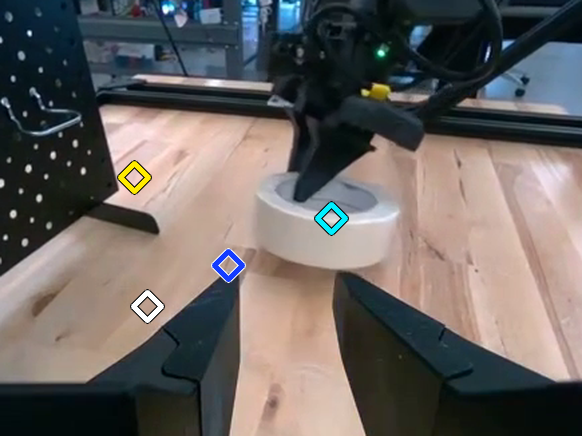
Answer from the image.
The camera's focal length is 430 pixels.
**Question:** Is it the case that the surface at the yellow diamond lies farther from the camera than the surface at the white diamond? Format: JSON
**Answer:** {"result": true}

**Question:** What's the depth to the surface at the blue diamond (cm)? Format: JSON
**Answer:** {"result_cm": 35.7}

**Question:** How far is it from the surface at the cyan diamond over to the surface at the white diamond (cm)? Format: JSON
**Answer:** {"result_cm": 14.8}

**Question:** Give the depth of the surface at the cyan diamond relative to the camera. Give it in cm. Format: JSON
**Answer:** {"result_cm": 30.6}

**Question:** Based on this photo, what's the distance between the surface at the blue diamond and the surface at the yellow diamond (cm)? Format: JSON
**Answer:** {"result_cm": 19.6}

